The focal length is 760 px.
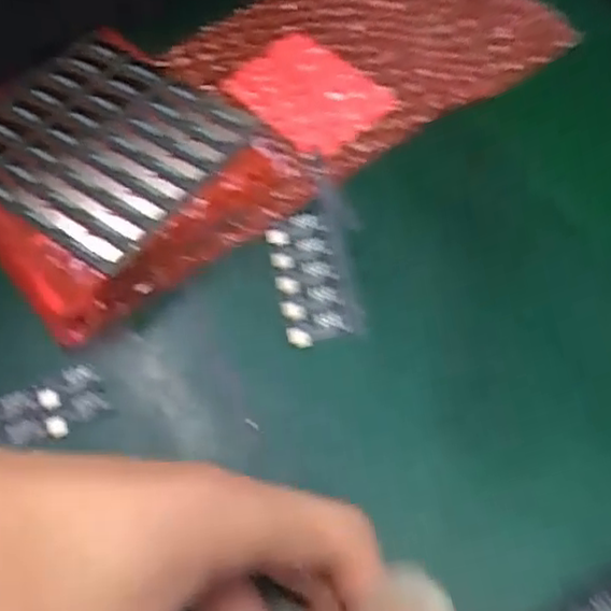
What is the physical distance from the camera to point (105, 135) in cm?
33.4

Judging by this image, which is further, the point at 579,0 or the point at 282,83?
the point at 579,0

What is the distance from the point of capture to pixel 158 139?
0.330 metres

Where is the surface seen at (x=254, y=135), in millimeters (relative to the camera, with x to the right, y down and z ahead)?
(-23, -78, 344)

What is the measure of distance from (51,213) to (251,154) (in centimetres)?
8.8

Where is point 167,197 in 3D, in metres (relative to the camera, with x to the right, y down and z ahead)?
(-0.057, -0.045, 0.313)

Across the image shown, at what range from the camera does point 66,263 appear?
30.6 centimetres

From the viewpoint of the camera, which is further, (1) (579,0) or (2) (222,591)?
(1) (579,0)

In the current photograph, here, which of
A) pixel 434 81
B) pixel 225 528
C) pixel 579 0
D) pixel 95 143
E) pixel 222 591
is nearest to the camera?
pixel 225 528

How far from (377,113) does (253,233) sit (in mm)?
85

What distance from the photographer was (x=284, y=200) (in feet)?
1.102

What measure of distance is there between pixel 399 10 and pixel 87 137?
0.184 metres

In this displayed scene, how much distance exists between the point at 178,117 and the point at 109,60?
55 millimetres

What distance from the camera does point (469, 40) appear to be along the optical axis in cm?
38.7

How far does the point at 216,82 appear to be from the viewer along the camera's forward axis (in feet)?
1.230

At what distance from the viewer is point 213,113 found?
34.1 centimetres

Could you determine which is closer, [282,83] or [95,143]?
[95,143]

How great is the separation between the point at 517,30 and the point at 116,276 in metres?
0.241

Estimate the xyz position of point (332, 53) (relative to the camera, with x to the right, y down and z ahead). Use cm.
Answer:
(1.4, -12.7, 37.7)

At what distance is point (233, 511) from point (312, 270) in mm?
132

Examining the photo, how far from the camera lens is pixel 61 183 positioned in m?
0.320

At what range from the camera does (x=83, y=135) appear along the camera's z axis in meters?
0.337

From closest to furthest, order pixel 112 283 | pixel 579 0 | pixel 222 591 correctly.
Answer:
pixel 222 591 < pixel 112 283 < pixel 579 0
